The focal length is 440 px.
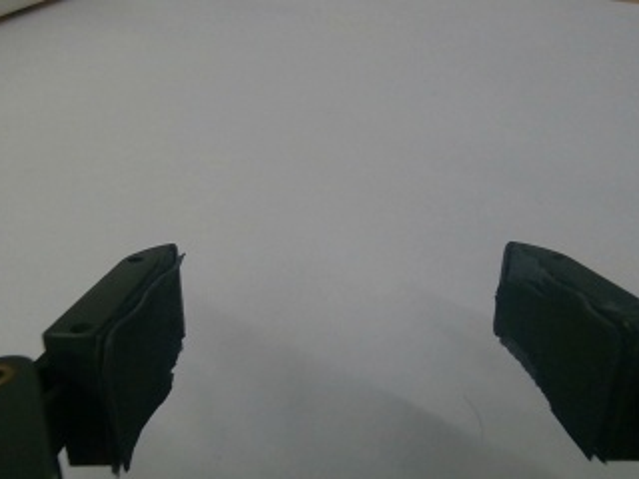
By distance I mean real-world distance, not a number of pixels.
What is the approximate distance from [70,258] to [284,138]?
0.354ft

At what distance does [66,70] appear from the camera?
260 millimetres

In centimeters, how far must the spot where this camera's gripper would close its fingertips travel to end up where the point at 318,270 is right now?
4.1

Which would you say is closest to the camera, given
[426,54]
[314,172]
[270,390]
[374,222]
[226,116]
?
[270,390]

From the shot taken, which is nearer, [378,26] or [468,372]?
[468,372]

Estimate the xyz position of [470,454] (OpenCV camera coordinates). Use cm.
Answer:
(3.8, 5.5, 11.2)

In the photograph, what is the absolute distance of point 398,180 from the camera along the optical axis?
0.619ft

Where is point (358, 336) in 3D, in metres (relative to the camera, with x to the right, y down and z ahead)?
(0.012, 0.030, 0.136)

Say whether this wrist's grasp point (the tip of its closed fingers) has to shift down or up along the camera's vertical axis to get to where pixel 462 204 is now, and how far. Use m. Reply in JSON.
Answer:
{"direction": "up", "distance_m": 0.021}

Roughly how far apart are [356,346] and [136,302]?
0.078m

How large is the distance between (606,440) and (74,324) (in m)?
0.083

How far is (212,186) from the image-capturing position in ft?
0.606

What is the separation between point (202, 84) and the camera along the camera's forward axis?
0.811ft

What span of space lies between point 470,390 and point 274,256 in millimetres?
77

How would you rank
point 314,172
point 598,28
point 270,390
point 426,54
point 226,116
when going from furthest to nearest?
1. point 598,28
2. point 426,54
3. point 226,116
4. point 314,172
5. point 270,390

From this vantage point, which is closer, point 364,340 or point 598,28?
point 364,340

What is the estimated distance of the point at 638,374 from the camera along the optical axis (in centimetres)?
6.5

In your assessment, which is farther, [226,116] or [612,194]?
[226,116]

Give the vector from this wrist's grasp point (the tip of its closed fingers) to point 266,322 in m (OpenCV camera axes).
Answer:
(-0.021, 0.020, 0.026)

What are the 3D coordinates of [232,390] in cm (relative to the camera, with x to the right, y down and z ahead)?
(-2.5, 4.3, 12.3)

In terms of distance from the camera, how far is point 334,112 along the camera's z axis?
227 mm

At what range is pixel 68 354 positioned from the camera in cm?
6.0

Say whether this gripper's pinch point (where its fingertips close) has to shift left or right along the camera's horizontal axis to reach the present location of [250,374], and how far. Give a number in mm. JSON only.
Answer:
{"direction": "left", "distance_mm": 25}

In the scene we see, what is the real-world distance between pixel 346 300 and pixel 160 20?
280 millimetres

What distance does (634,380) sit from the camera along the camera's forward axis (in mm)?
65

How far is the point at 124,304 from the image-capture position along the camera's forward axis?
0.226 ft

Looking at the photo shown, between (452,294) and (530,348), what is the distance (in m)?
0.061
